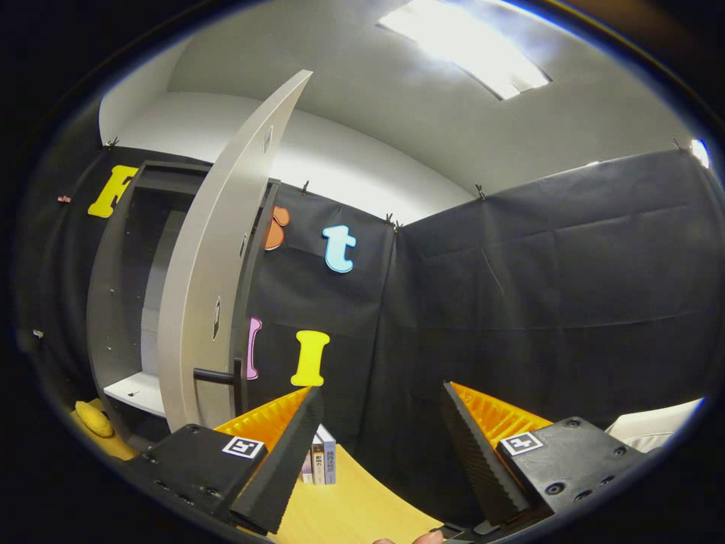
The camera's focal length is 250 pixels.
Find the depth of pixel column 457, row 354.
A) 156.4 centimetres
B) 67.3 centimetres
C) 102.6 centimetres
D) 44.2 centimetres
B
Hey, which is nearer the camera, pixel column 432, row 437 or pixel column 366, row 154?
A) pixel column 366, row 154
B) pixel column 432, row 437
B
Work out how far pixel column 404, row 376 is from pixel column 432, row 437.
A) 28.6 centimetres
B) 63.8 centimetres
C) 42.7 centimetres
A
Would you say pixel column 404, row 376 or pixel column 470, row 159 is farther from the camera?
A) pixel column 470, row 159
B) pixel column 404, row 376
A
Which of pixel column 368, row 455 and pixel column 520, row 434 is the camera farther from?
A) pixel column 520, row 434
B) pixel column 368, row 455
B
